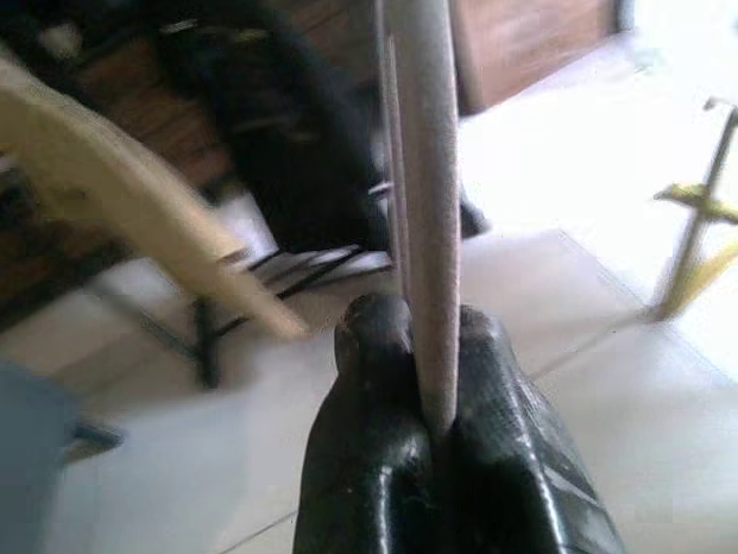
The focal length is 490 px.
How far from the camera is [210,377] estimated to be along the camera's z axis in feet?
3.179

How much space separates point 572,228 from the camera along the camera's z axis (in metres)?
0.970

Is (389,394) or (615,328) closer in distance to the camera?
(389,394)

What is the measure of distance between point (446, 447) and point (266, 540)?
32.85 inches

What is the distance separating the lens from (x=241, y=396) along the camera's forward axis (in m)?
0.927

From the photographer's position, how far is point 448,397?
2.43 inches

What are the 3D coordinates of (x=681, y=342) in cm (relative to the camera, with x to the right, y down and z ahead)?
(51.4, 10.8, 76.8)

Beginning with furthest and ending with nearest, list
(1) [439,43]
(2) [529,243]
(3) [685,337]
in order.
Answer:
(2) [529,243]
(3) [685,337]
(1) [439,43]

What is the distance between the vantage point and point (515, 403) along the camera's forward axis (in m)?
0.063

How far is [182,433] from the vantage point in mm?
915

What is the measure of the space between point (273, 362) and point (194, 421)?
0.188 metres

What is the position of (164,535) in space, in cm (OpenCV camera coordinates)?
(-35.2, 44.5, 81.3)

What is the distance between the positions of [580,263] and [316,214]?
513 millimetres

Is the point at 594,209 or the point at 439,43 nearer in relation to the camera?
the point at 439,43

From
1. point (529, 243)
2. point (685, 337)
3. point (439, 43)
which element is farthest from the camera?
point (529, 243)

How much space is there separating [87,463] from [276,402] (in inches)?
16.22

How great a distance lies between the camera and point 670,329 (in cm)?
78.7

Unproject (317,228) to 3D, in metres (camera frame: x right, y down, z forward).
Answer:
(-0.096, -0.091, 0.897)

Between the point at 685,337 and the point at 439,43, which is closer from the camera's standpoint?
the point at 439,43

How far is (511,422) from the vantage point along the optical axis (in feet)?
0.198

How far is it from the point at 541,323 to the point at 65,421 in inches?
34.74

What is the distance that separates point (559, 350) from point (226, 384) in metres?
0.639

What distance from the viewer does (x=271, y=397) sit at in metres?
0.907
